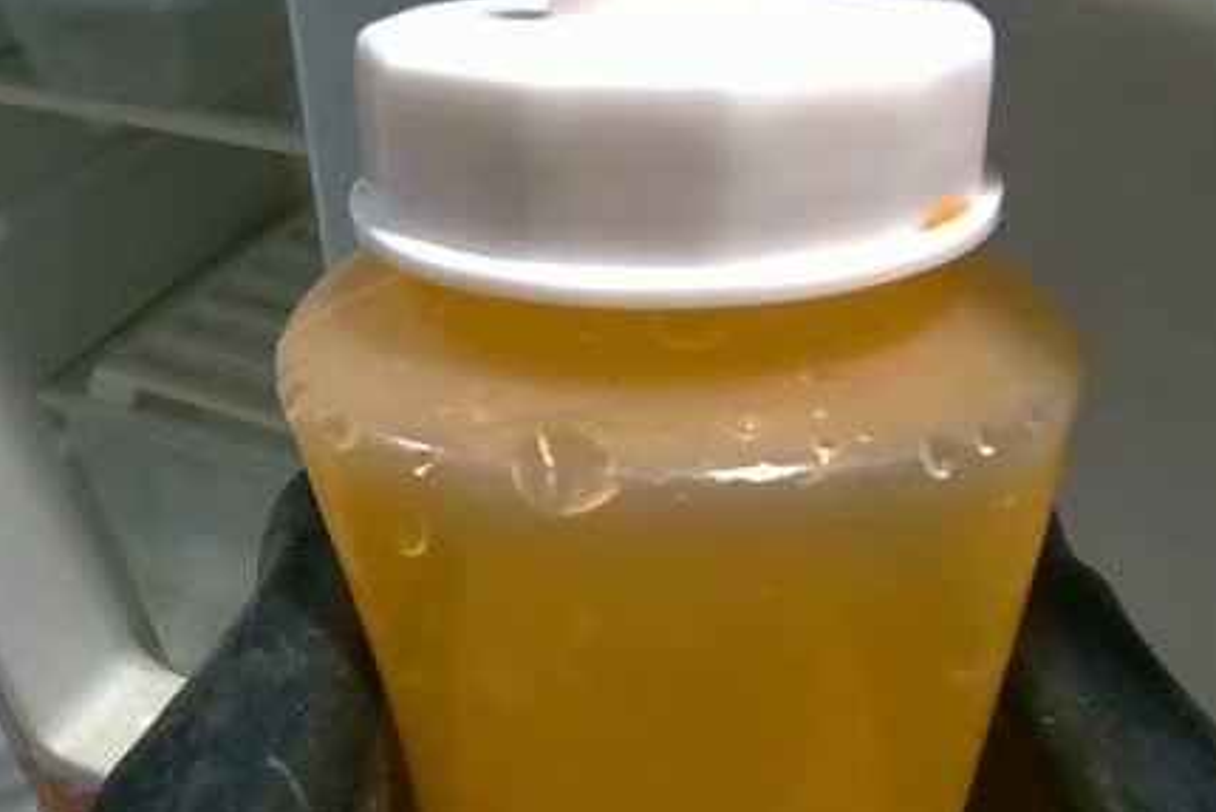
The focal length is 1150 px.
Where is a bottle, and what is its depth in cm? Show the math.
Position in the image: (677, 411)
Edges: (309, 466), (1059, 466)
Apparent size = 1059 - 309 = 750 px
Real size ≈ 4.0 cm
Depth = focal length * real size / apparent size = 1150 * 4.0 / 750 = 6.1 cm
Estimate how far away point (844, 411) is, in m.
0.056
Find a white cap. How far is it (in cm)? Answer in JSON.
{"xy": [632, 134], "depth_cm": 5.4}
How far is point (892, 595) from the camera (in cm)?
5.7
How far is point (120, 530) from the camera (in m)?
0.669
